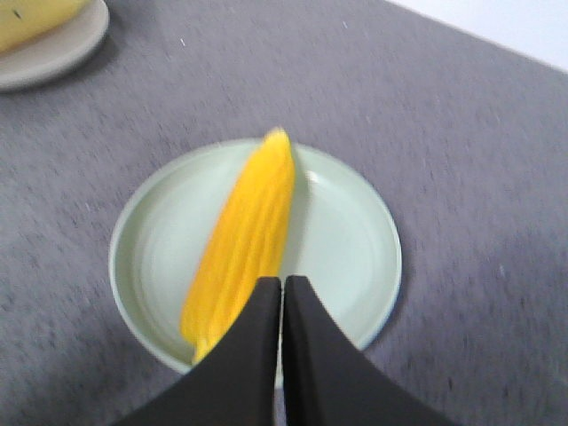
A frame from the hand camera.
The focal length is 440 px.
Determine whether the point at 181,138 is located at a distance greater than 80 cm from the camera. No
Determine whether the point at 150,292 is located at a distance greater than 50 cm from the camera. No
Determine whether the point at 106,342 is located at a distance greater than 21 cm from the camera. Yes
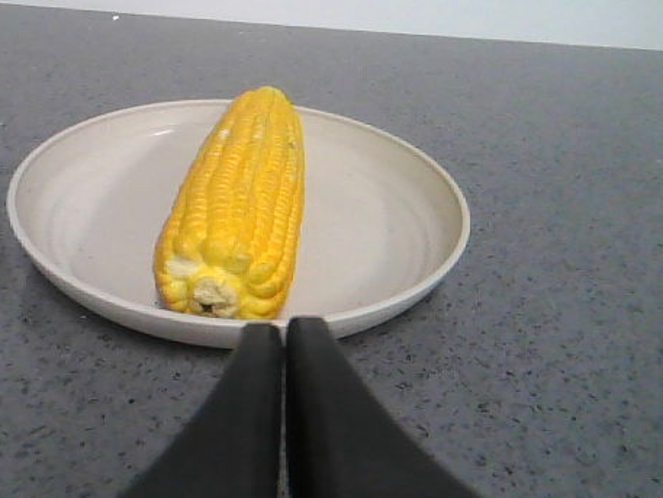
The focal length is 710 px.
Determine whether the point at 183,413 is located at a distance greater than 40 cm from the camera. No
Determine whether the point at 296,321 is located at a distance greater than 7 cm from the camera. Yes
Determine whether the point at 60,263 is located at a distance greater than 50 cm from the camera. No
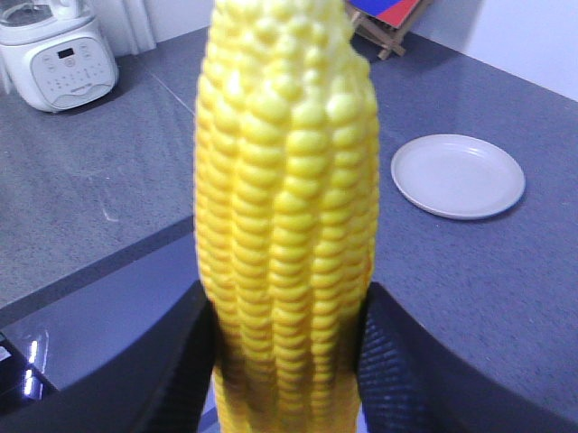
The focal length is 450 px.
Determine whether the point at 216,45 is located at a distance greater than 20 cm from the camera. No
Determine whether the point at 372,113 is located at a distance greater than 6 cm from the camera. Yes
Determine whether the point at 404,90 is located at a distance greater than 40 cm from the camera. Yes
